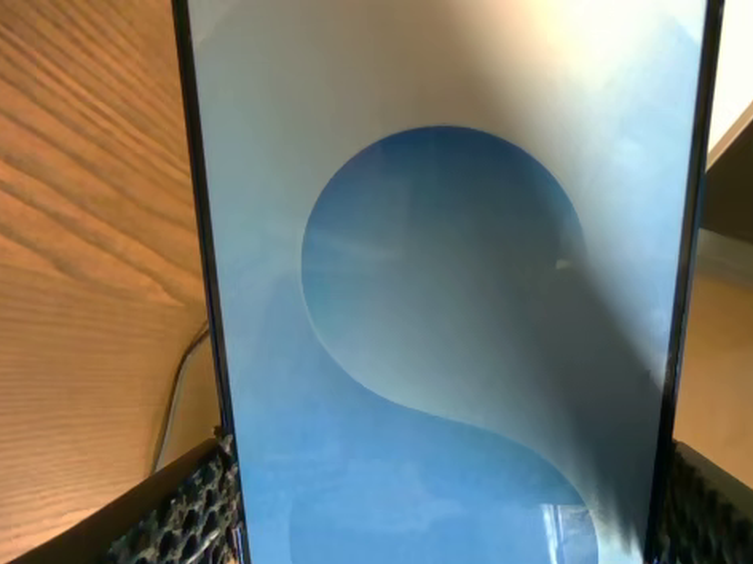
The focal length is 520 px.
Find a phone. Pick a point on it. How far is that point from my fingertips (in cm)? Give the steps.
Where the fingertips would meet: pixel (444, 470), depth ≈ 9.5 cm
Phone: pixel (450, 144), depth ≈ 7.7 cm
Ahead = object depth - fingertip depth = 7.7 - 9.5 = -1.8 cm
Right of the fingertips ≈ 0.1 cm
Down from the fingertips ≈ -5.5 cm
Total distance = √(ahead² + right² + down²) = √((-1.8)² + 0.1² + (-5.5)²) = 5.8 cm
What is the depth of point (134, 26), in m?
0.264
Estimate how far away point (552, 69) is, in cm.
7.4
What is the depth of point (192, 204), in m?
0.351
